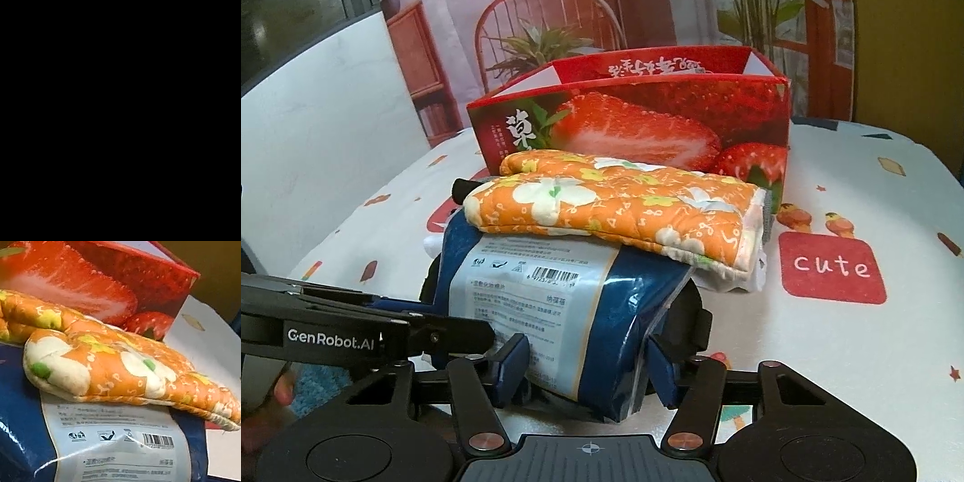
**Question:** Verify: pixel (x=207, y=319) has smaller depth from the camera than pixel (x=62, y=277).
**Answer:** No.

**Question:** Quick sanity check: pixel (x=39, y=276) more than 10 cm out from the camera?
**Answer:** Yes.

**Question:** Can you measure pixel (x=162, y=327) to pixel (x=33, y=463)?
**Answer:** Approximately 26.5 cm.

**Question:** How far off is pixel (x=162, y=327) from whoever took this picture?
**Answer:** Approximately 35.6 cm.

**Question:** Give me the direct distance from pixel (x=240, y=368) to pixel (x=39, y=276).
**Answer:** Approximately 36.4 cm.

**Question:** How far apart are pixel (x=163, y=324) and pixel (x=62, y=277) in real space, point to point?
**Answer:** Approximately 12.7 cm.

